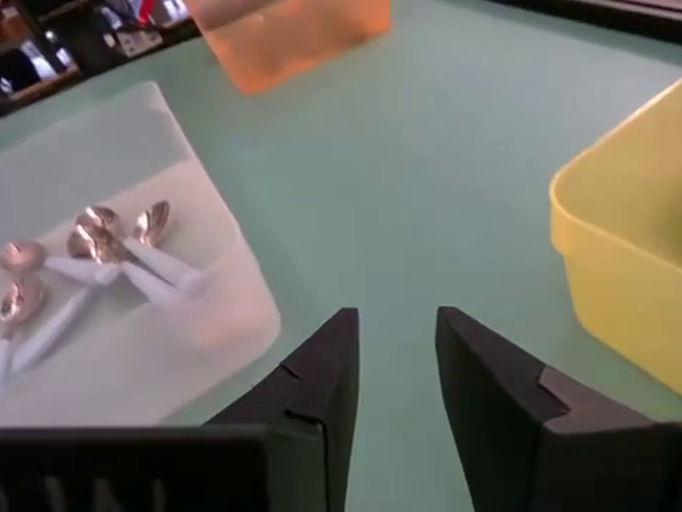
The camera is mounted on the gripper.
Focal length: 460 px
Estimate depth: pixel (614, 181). 17.9 centimetres
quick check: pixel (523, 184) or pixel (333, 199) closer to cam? pixel (523, 184)
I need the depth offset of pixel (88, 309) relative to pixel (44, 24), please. -27.7 centimetres
